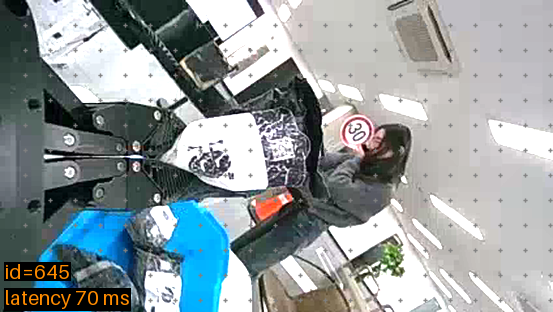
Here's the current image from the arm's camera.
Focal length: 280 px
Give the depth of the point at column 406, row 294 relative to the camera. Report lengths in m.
about 7.30 meters
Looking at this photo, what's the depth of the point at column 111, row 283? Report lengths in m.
about 0.28 meters
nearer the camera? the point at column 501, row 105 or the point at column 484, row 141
the point at column 501, row 105
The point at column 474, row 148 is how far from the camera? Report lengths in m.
about 3.24 meters
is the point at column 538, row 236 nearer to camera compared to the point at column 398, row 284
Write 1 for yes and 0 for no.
1
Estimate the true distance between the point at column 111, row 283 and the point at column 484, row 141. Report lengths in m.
about 3.63 meters
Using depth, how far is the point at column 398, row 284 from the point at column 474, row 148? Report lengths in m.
about 5.48 meters
